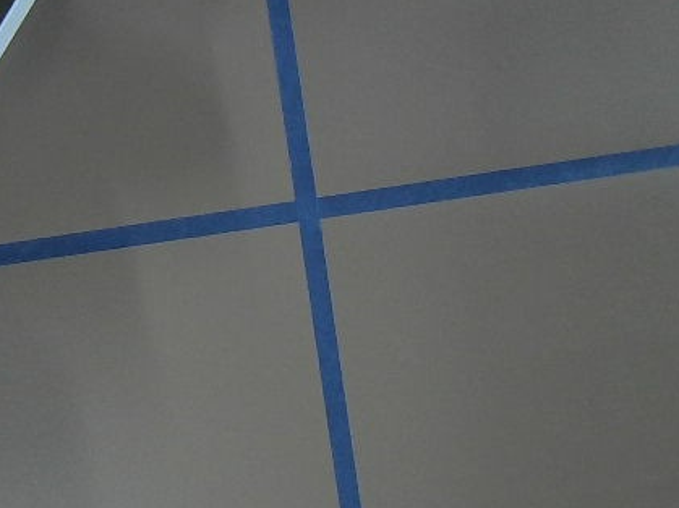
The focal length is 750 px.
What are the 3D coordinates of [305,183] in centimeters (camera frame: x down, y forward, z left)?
(-3.2, 34.6, 1.6)

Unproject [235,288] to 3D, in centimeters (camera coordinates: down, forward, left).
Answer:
(1.6, 34.4, 4.8)

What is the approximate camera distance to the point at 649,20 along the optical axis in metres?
0.359

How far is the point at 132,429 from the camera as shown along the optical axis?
1.115ft

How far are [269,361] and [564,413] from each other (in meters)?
0.138

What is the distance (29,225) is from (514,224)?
222 mm

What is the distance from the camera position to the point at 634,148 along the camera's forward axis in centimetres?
35.8

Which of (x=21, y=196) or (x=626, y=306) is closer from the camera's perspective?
(x=21, y=196)

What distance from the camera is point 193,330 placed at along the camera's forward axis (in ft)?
1.122

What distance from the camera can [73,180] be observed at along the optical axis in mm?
337

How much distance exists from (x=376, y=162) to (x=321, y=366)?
97 mm

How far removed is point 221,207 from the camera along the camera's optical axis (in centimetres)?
34.3

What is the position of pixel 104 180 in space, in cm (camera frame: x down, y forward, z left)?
(-3.4, 33.9, 10.7)

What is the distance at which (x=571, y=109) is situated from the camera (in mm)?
356

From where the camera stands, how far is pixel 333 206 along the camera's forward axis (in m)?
0.347

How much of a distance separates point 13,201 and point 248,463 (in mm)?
162

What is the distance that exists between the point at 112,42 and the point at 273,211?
105 millimetres

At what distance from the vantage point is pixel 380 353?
0.349 meters

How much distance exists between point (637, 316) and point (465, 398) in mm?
87
